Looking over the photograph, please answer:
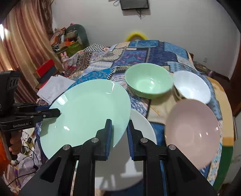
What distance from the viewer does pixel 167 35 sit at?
1010 millimetres

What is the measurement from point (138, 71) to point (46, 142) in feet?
1.06

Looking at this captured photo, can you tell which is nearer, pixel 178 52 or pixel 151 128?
pixel 151 128

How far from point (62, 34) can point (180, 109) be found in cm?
197.8

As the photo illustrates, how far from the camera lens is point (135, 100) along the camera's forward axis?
251 millimetres

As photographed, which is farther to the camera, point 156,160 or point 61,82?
point 61,82

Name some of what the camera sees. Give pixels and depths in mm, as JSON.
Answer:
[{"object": "pink plate", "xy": [192, 129], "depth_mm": 167}, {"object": "pale green plate", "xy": [90, 111], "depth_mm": 159}, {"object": "white plate", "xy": [148, 130], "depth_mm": 174}, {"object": "white bowl", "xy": [191, 87], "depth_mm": 252}, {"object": "green bowl", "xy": [149, 84], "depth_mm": 294}, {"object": "folded white cloth", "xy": [54, 89], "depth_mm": 669}]

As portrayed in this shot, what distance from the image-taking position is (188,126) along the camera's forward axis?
17.7 centimetres

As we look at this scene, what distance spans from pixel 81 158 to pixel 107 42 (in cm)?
174.9

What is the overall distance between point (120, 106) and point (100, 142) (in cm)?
7.4

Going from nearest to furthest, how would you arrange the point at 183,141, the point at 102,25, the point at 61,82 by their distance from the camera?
the point at 183,141, the point at 61,82, the point at 102,25

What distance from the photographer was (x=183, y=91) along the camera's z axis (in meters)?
0.25

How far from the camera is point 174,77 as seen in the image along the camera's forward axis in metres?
0.24

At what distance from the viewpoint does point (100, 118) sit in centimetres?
14.6

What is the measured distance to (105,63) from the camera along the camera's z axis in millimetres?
589

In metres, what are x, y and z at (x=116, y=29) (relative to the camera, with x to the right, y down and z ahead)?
(-0.014, -1.150, 1.192)

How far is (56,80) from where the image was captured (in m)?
0.71

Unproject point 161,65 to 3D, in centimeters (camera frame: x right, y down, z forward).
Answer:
(23.8, -19.3, 44.7)
